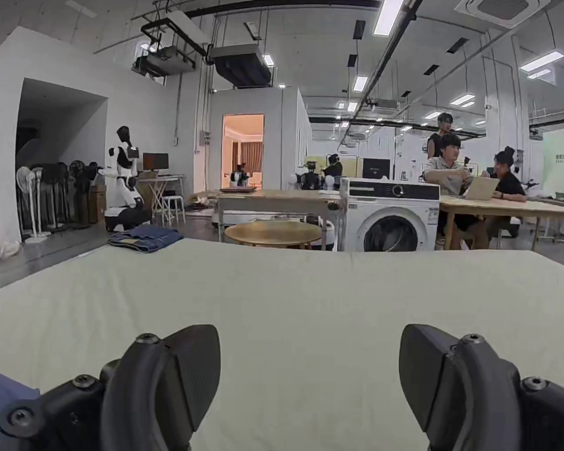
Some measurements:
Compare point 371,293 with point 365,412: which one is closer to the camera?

Point 365,412 is closest.

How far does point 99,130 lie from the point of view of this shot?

Maybe 12.6 feet.

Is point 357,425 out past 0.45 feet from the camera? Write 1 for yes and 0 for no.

1

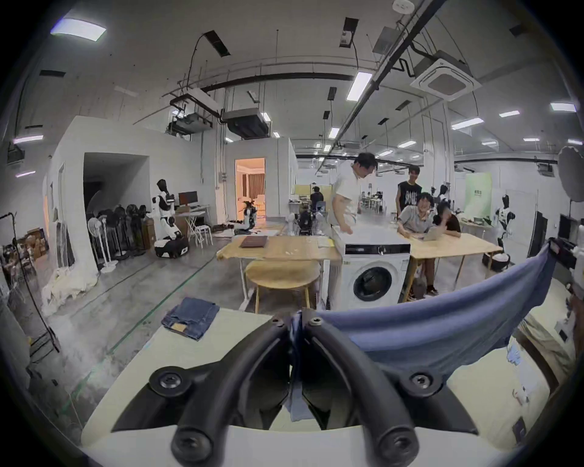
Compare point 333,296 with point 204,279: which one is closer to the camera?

Point 333,296 is closest.

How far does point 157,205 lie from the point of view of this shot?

Maybe 8.5 feet.

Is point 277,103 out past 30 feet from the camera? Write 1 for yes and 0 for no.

0

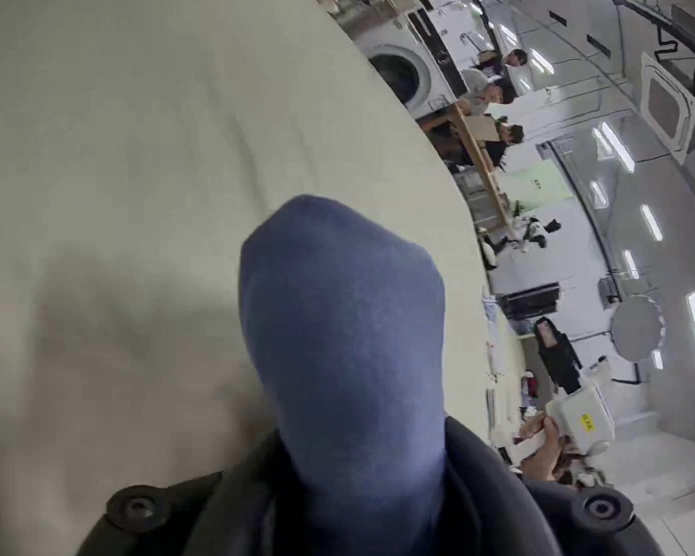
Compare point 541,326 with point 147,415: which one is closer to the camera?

Point 147,415 is closest.

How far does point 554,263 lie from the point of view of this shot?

Maybe 15.2 feet.

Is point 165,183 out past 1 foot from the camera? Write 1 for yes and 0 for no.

0

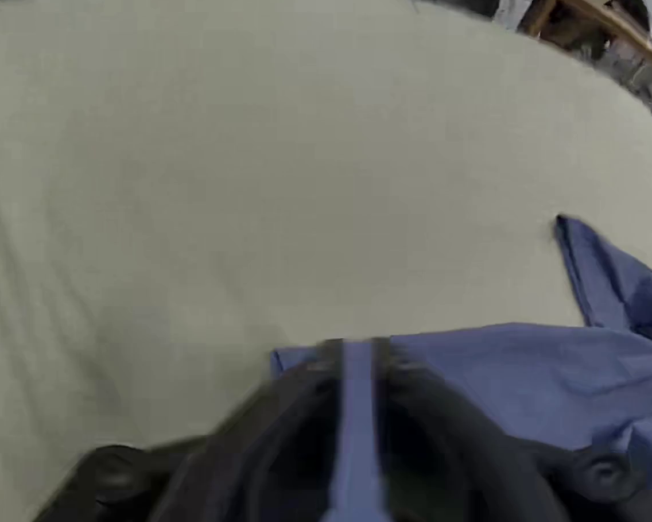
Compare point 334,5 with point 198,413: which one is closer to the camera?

Point 198,413 is closest.

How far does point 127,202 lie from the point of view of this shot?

Maybe 0.7 feet.

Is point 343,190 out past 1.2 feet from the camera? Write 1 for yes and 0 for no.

0

